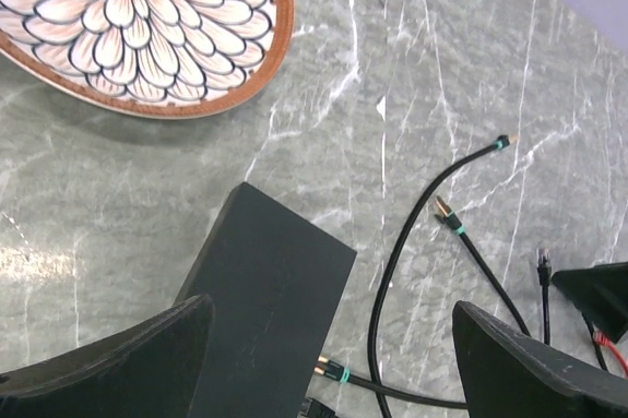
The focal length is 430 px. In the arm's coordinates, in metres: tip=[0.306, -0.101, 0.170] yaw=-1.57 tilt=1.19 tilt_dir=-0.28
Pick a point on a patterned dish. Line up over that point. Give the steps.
Patterned dish: pixel (151, 55)
Where the gripper would land: (199, 325)
Offset right in the picture ≈ -0.051 m
Offset up in the picture ≈ 0.168 m
Picture right, in the arm's axes = (cos(yaw), sin(yaw)) = (cos(-1.57), sin(-1.57)) = (0.001, -1.000)
Picture up, in the arm's axes = (-sin(yaw), cos(yaw)) = (1.000, 0.001)
Move = offset right × picture right + offset up × picture up = -0.051 × (0.001, -1.000) + 0.168 × (1.000, 0.001) = (0.168, 0.051) m
New position = tip + move = (0.306, -0.101) + (0.168, 0.051) = (0.474, -0.050) m
Length of the move = √(0.168² + 0.051²) = 0.176 m
Lined up to begin with (within 0.02 m)? 0.176 ≥ 0.02, so no
